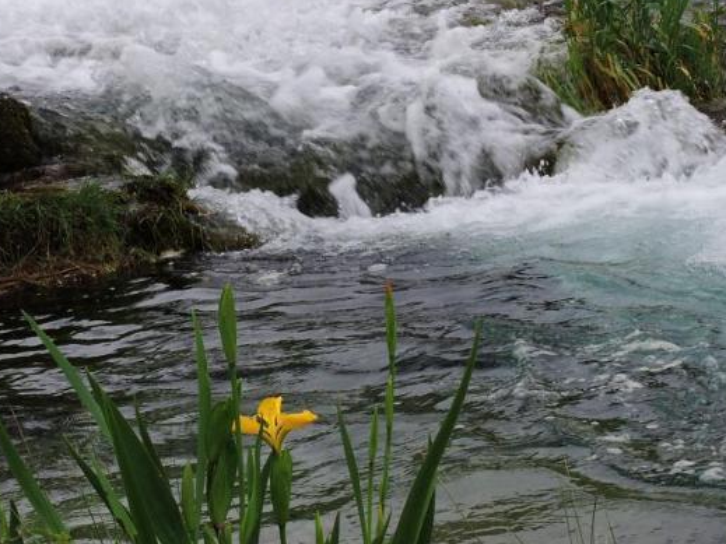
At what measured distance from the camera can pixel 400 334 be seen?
18.6 ft

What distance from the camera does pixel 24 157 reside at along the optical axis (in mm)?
7614

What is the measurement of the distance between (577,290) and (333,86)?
9.41 ft

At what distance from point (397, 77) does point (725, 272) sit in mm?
2864

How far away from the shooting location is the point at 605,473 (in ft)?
13.9

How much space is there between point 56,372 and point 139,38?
3.89m

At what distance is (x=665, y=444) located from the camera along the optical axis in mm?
4430

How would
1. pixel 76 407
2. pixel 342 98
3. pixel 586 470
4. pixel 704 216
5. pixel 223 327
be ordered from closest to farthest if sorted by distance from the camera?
pixel 223 327 → pixel 586 470 → pixel 76 407 → pixel 704 216 → pixel 342 98

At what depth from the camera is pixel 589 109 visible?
813 cm

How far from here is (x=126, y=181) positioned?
24.3 feet

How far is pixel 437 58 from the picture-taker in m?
8.79

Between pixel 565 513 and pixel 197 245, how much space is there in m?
3.52

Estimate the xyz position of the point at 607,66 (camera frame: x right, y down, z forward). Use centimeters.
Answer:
(117, -98, 821)

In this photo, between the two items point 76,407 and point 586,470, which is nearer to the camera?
point 586,470

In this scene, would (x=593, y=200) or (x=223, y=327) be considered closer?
(x=223, y=327)

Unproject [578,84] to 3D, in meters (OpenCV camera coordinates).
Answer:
(1.03, -0.89, 8.21)

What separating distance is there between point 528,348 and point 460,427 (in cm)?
74

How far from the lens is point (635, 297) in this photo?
19.3ft

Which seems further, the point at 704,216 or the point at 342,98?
the point at 342,98

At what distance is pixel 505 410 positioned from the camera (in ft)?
15.8

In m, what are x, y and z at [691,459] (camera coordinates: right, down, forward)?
(0.82, 0.47, 4.30)

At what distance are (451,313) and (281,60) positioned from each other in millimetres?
3354

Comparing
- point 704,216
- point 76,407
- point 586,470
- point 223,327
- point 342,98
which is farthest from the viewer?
point 342,98
